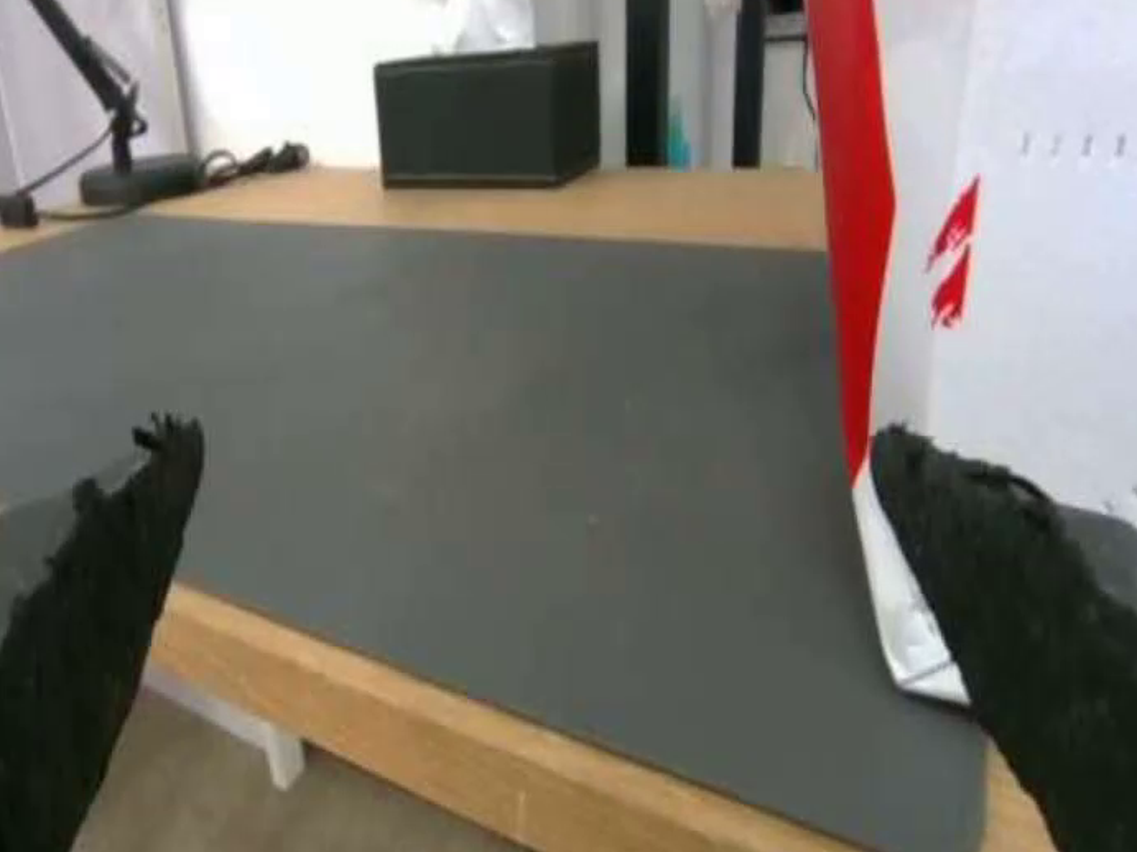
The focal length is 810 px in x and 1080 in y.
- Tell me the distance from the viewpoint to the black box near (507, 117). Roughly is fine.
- Approx. 77 centimeters
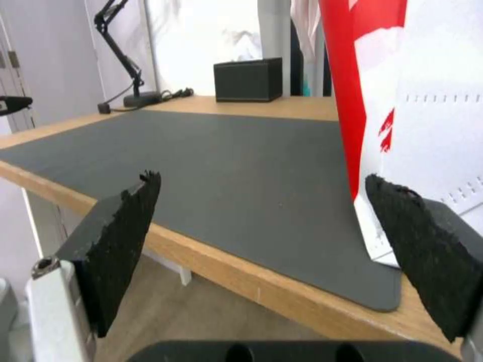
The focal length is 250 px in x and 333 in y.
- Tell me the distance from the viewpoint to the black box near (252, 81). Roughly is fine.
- Approx. 78 centimeters
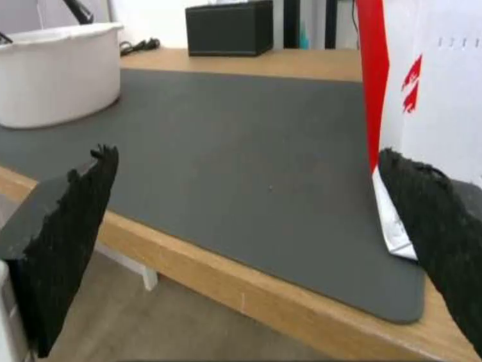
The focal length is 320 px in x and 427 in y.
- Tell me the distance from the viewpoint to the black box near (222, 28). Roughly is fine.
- Approx. 79 centimeters
